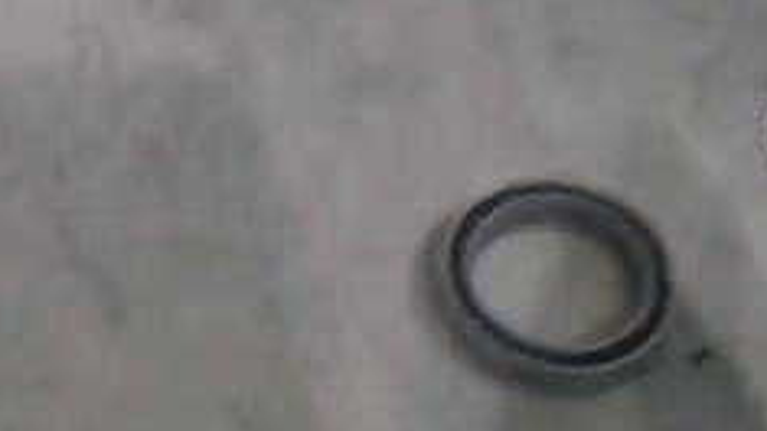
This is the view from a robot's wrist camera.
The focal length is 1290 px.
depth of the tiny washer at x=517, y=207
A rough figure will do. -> Estimated at 0.12 meters.
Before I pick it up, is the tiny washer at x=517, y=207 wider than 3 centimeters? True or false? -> false
